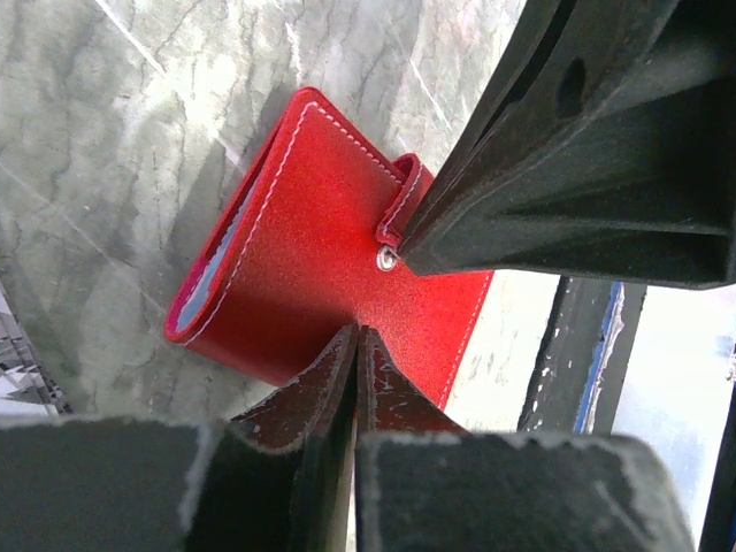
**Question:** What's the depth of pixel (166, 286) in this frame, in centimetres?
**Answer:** 12.5 centimetres

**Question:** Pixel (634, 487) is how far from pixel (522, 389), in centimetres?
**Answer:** 23.8 centimetres

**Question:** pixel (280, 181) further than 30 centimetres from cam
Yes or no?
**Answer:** no

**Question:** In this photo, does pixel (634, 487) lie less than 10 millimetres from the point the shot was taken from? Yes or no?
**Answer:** no

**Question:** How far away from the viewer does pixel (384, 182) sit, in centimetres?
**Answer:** 14.9 centimetres

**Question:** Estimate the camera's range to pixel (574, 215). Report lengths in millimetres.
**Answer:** 106 millimetres

